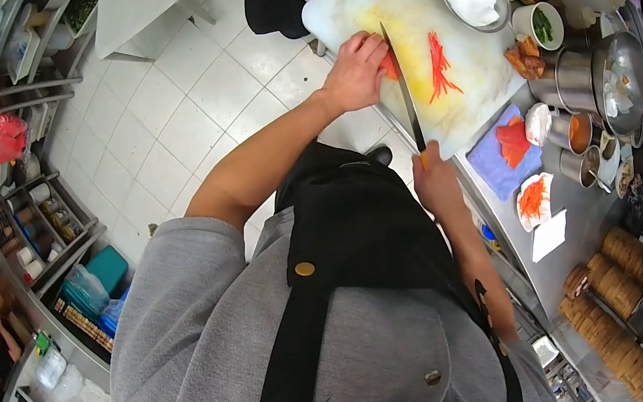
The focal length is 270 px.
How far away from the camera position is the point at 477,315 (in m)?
0.22

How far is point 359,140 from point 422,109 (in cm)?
85.5

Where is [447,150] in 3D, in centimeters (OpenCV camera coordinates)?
(24.3, -9.8, 47.4)

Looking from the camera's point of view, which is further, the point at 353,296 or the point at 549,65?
the point at 549,65

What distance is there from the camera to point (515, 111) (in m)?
0.45

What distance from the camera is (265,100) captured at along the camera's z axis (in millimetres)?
1187

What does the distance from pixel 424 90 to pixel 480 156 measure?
198mm

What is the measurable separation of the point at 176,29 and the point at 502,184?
1486 millimetres

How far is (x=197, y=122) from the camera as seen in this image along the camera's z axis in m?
1.21

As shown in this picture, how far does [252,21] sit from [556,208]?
3.572ft

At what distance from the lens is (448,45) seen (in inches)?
15.45

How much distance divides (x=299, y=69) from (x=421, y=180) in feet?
3.23

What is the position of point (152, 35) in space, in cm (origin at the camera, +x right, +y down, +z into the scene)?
(-79.6, -74.5, 86.3)

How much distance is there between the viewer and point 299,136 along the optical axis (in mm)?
354

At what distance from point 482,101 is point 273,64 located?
3.272 feet

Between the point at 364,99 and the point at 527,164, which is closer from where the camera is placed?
the point at 364,99

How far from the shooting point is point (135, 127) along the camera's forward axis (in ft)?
3.93

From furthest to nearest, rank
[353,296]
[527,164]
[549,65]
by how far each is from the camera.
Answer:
[527,164], [549,65], [353,296]

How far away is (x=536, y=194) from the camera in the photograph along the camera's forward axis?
0.52 m

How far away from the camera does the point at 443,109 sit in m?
0.44

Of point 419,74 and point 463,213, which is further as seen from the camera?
point 419,74

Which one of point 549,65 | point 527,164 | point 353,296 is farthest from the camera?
point 527,164

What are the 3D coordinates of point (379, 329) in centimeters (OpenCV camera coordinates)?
(4.0, 9.2, 17.2)
